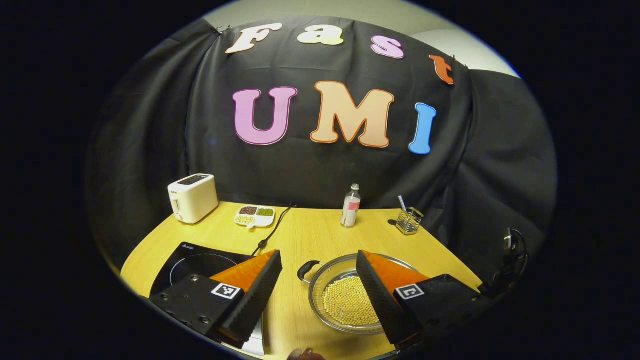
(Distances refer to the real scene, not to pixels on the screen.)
From the point at (x=264, y=223) to the point at (x=410, y=233) it is 56.0 cm.
The distance from the camera to the point at (x=370, y=123) is 59.9 cm.
The actual distance between the point at (x=202, y=131) and the point at (x=295, y=183) is close to 57.8 cm.
Between the point at (x=358, y=168) and the point at (x=321, y=284), the object deeper in the scene is the point at (x=358, y=168).
The actual distance between the point at (x=321, y=284) and the point at (x=370, y=123) is close to 64.8 cm.
Of the two, the point at (x=295, y=183) and the point at (x=410, y=233), the one nearest the camera is the point at (x=410, y=233).
